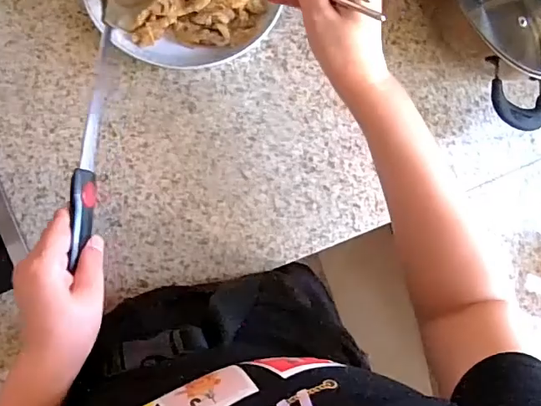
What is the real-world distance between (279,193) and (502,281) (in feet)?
1.003

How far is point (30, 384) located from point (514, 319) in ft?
1.860

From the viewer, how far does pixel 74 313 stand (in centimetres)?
34.2

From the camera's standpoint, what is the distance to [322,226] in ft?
1.796

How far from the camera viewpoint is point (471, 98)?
0.575 meters

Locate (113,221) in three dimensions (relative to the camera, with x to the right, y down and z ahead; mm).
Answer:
(-162, 18, 518)

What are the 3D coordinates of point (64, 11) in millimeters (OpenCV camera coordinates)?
(-207, -214, 498)

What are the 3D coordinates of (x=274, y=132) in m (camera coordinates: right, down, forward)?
(0.006, -0.073, 0.537)

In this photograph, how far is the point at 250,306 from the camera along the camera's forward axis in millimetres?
416

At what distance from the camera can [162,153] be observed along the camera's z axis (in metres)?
0.522

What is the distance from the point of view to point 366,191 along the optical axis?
1.816 feet

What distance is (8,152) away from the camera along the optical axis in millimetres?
495

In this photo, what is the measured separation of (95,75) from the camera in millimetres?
497

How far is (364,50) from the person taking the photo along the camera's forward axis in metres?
0.369
